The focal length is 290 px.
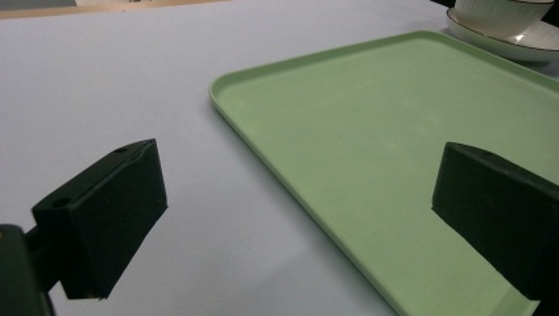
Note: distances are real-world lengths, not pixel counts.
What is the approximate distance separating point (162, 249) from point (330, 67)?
0.843ft

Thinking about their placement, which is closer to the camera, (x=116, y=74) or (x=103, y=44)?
(x=116, y=74)

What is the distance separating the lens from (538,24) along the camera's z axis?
1.382 ft

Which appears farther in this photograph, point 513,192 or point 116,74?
point 116,74

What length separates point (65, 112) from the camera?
0.223 metres

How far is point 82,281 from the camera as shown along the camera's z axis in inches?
2.38

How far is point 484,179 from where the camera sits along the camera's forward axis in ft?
0.252

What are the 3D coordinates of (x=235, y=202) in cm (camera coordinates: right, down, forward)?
(-2.8, 2.8, 18.0)

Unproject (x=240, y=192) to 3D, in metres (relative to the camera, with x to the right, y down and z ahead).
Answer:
(-0.025, 0.022, 0.185)

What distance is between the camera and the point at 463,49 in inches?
15.82

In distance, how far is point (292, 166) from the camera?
20.6 centimetres

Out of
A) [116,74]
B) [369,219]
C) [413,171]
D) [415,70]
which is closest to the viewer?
[369,219]

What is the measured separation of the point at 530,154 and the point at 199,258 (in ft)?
0.931

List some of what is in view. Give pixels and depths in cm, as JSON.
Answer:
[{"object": "tray", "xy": [397, 150], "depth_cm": 23.2}]

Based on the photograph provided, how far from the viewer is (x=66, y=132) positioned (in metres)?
0.207

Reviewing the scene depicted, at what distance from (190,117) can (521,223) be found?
21.9 cm

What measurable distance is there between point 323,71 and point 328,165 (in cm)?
14.4

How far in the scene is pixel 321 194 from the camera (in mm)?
191
